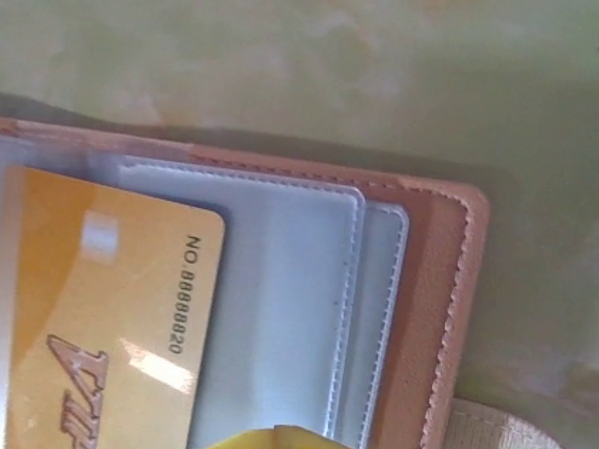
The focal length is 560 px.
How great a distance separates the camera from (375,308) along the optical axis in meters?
0.110

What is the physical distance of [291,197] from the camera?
0.112 m

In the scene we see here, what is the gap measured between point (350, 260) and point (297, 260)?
1.1cm

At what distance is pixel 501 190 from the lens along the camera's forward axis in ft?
0.346

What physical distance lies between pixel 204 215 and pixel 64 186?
3.4 centimetres

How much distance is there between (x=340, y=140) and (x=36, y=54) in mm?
75

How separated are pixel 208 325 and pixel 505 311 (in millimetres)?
59

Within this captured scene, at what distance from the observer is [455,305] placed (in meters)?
0.108

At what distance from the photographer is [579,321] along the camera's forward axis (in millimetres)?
104

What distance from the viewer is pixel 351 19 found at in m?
0.109

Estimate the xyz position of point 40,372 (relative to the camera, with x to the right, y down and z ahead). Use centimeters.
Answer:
(-6.1, 3.5, 12.6)

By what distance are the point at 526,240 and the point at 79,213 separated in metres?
0.093

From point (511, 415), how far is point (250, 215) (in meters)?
0.064

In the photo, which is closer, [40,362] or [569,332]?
[569,332]

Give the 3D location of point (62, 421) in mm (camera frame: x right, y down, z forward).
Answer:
(-56, 46, 125)

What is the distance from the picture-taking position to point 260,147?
116 millimetres

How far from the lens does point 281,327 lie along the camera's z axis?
114mm

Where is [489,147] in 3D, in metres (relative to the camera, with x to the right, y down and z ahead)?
(0.035, -0.014, 0.105)

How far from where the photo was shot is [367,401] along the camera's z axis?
4.40 inches
